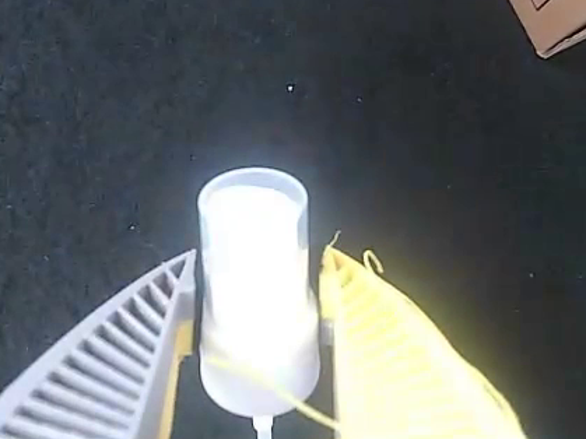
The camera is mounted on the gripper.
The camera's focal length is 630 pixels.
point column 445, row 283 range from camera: 23.9 cm
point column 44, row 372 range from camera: 9.7 cm
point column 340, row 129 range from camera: 24.3 cm
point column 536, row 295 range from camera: 23.9 cm
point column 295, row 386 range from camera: 13.1 cm
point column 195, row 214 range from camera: 24.1 cm
